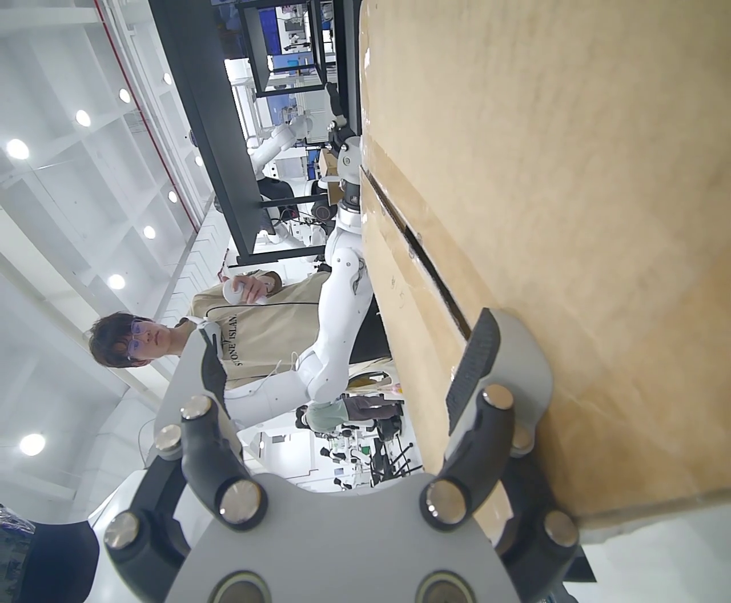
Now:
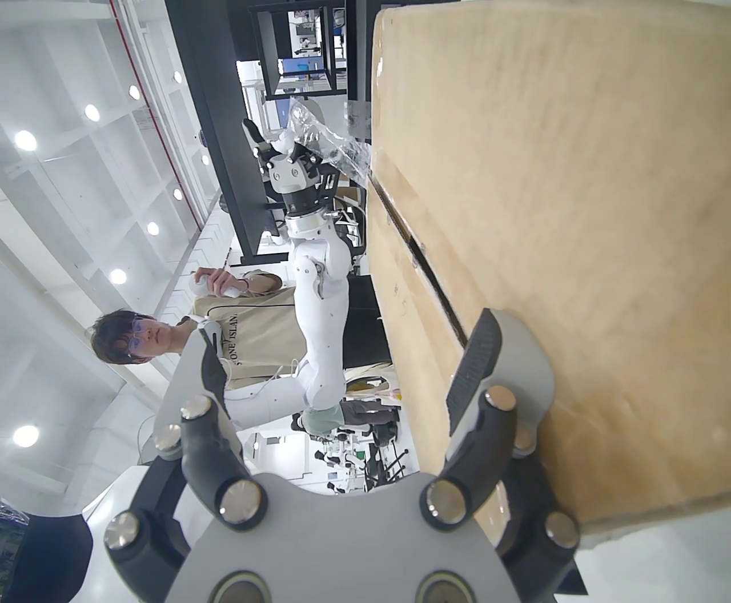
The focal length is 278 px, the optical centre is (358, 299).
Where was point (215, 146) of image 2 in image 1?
[205, 145]
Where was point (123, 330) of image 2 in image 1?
[122, 333]
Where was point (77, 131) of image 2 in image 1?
[69, 137]
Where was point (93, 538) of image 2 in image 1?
[99, 543]
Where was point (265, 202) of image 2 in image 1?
[259, 201]
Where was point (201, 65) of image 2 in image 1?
[188, 63]
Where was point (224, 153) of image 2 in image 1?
[215, 153]
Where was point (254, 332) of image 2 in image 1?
[254, 331]
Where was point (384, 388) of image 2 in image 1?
[386, 382]
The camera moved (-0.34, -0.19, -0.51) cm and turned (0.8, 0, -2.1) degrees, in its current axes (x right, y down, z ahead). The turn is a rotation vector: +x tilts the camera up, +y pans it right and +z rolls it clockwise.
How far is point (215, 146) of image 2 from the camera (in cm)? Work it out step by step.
Same point in image 1: (205, 145)
Lens distortion: too large to triangulate
Depth by eye ~ 57.3 cm
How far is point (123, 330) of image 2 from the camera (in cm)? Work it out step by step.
Same point in image 1: (122, 333)
Lens distortion: small
Corrected for the turn = (122, 333) rotated by (-0.8, 0, 2.1) degrees = (120, 328)
Shift in x = 120 - 123 = -3 px, too small to triangulate
Depth by eye ~ 92.3 cm
